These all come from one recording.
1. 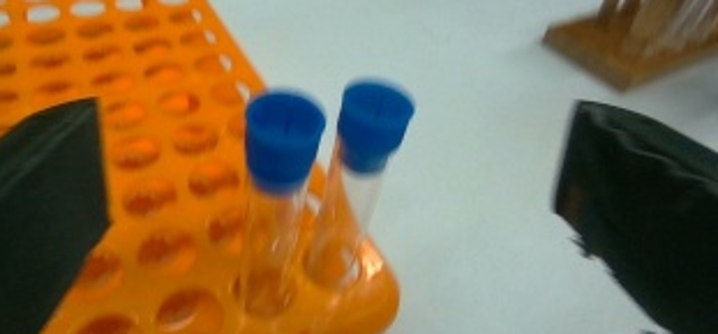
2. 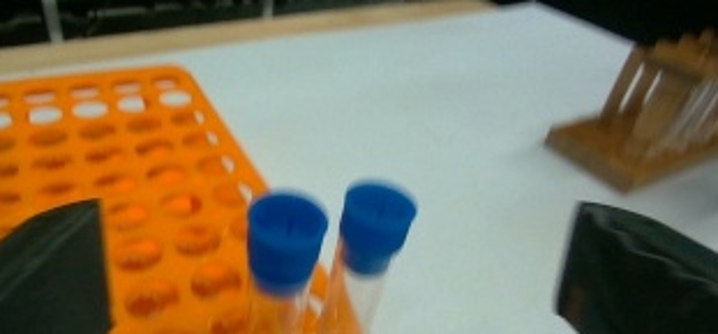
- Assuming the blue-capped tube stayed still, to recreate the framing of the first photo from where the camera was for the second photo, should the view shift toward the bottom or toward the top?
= toward the bottom
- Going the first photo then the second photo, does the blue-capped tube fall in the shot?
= yes
